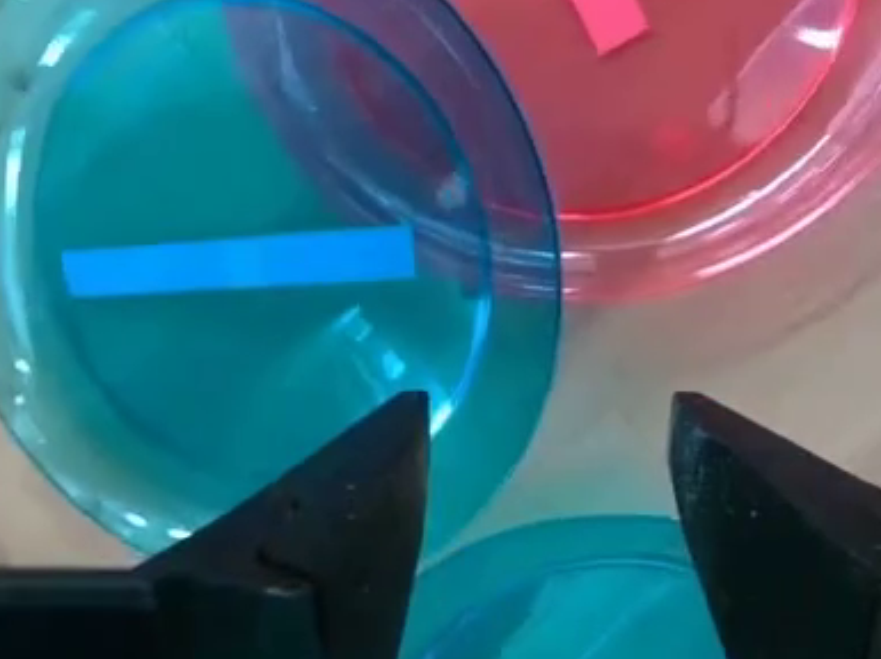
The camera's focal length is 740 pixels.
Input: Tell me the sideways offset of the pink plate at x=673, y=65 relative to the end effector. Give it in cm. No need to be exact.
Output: Right: 3 centimetres
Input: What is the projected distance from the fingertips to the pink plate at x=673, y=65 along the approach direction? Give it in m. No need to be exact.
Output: 0.07 metres
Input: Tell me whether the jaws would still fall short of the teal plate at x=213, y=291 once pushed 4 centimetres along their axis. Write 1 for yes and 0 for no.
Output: 1
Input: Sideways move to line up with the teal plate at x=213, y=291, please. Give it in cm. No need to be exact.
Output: Left: 8 centimetres
